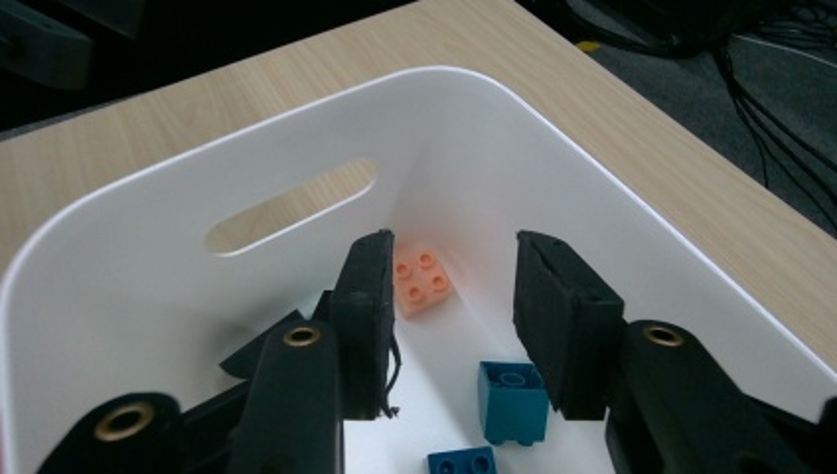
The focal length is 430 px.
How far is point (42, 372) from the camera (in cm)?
11.7
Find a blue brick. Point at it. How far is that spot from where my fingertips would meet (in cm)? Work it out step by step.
Where the fingertips would meet: pixel (451, 261), depth ≈ 11.2 cm
Blue brick: pixel (510, 390), depth ≈ 21.9 cm
Ahead = object depth − fingertip depth = 21.9 − 11.2 = 10.7 cm
Right of the fingertips ≈ 3.8 cm
Down from the fingertips ≈ 7.2 cm
Straight-line distance = √(ahead² + right² + down²) = √(10.7² + 3.8² + 7.2²) = 13.4 cm
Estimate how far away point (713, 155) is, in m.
0.355
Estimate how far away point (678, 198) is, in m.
0.330
